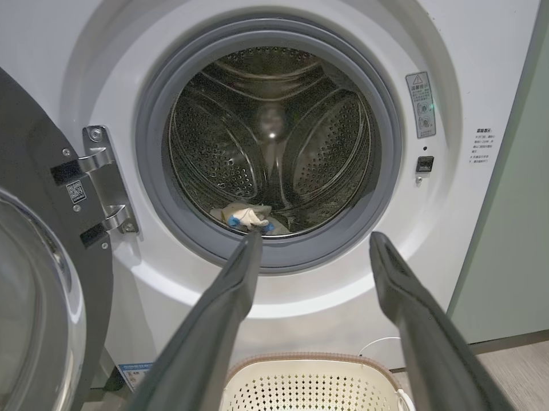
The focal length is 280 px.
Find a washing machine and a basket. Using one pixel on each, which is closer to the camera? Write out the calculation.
Washing machine: at (382, 116), depth ≈ 33.8 cm
Basket: at (306, 381), depth ≈ 50.2 cm
Compare the depths: 33.8 < 50.2
Closer to the camera: washing machine
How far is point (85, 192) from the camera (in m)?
0.289
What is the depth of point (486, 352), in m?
0.660
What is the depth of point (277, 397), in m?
0.511
